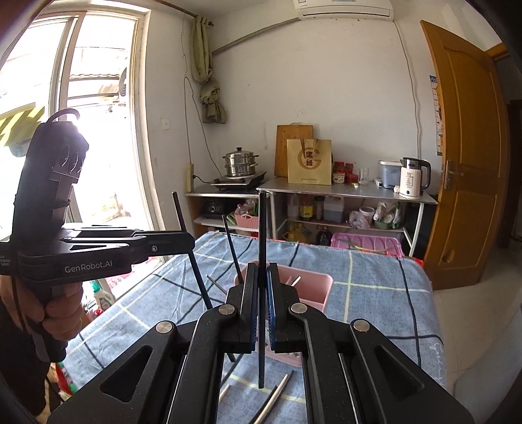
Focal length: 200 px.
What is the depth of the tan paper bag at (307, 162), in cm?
137.3
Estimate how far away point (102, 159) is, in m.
2.845
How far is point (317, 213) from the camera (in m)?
1.572
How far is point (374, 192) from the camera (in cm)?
110.5
